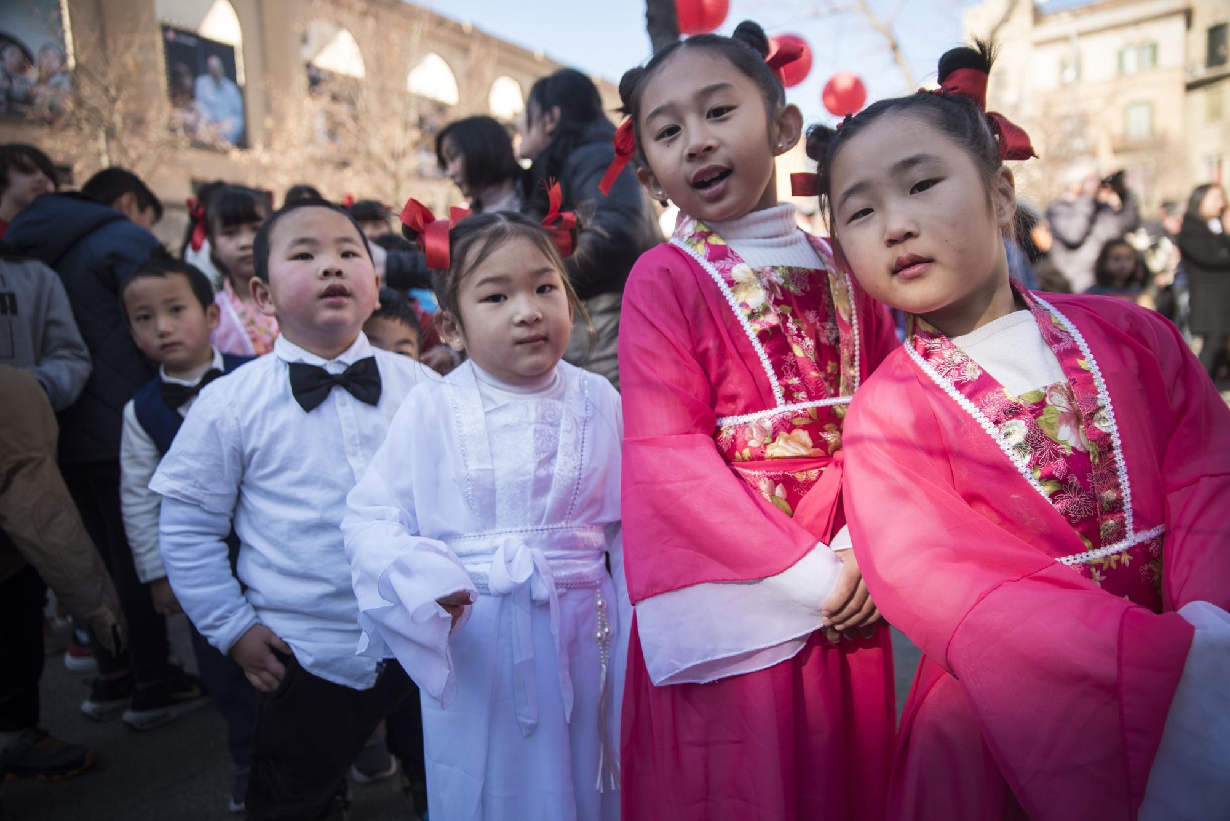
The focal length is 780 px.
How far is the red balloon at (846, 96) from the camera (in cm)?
210.7
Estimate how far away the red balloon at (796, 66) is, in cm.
204.3
